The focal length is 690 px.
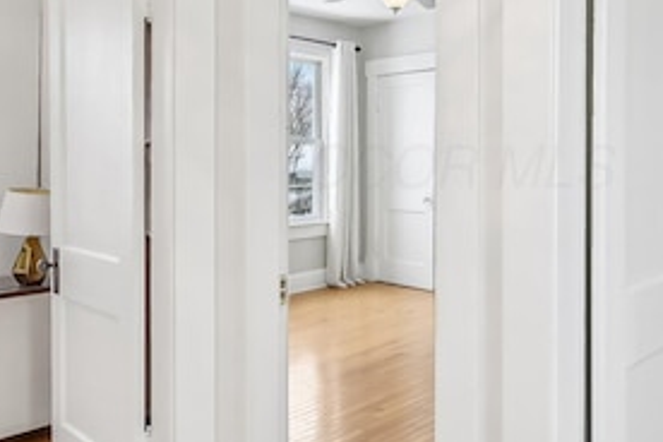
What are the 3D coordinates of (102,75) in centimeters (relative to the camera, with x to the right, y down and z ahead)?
(-73, -49, 244)

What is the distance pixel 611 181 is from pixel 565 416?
53cm

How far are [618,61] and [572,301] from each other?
56 centimetres

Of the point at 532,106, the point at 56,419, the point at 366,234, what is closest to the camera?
the point at 532,106

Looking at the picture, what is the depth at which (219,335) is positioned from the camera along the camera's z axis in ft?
7.64

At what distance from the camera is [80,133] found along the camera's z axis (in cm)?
261

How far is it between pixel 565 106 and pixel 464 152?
0.27 meters

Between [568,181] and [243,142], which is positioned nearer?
[568,181]

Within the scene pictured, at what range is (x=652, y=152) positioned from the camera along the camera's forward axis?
167 centimetres

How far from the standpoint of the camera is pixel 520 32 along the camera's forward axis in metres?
1.45

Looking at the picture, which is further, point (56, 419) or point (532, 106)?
point (56, 419)

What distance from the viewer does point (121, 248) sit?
2342 mm

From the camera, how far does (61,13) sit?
271 centimetres

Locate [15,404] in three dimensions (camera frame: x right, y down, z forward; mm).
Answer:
(-1284, 756, 3309)

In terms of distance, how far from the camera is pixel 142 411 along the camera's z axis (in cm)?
234

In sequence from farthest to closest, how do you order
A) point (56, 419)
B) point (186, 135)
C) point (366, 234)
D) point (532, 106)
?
point (366, 234), point (56, 419), point (186, 135), point (532, 106)

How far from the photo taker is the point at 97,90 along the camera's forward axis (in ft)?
8.13

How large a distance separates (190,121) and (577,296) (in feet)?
4.19

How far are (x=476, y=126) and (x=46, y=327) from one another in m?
2.46

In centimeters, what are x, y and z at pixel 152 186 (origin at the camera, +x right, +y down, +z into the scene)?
(-52, -12, 226)

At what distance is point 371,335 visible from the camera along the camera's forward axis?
4.88 m

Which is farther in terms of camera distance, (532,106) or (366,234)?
(366,234)

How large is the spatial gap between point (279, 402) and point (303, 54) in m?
4.42
